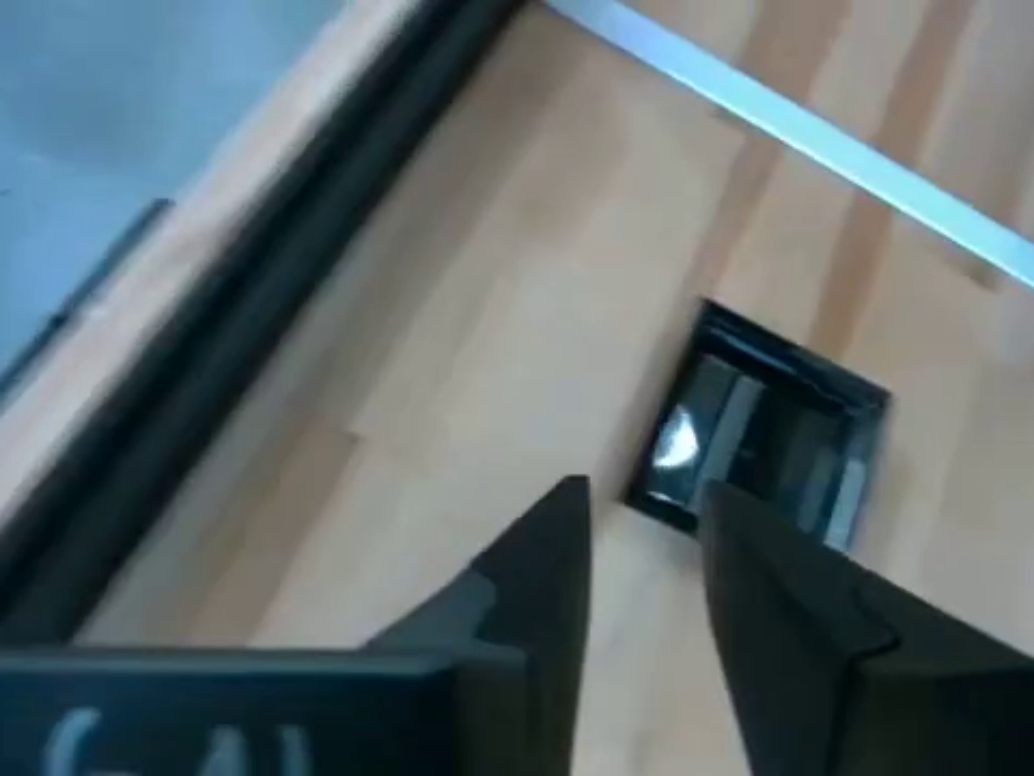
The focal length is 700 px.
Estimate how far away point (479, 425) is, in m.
0.175
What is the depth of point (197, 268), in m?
0.150
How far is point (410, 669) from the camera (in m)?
0.034
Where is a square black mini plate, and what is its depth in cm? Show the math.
Pixel: (770, 417)
Opposite edges: (664, 402), (866, 489)
Span in the image = sqrt((866 - 664)^2 + (489 - 402)^2) = 220 px
Actual span ≈ 6.1 cm
Distance = focal length * actual span / span in the image = 700 * 6.1 / 220 = 19.4 cm
